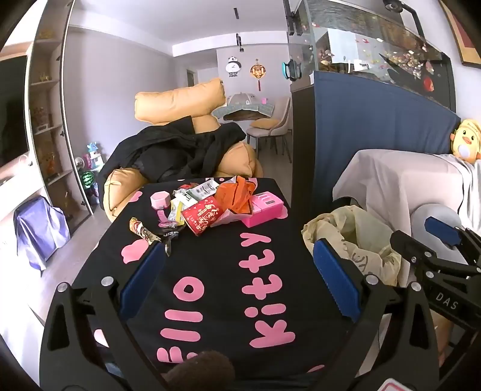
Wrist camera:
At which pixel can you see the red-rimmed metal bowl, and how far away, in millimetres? This image doesn't seem to have a red-rimmed metal bowl in it.
Find the pink box. Give the pixel, then the depth in millimetres. (265,207), 454mm
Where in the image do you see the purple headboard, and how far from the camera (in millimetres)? I can't find the purple headboard in this picture.
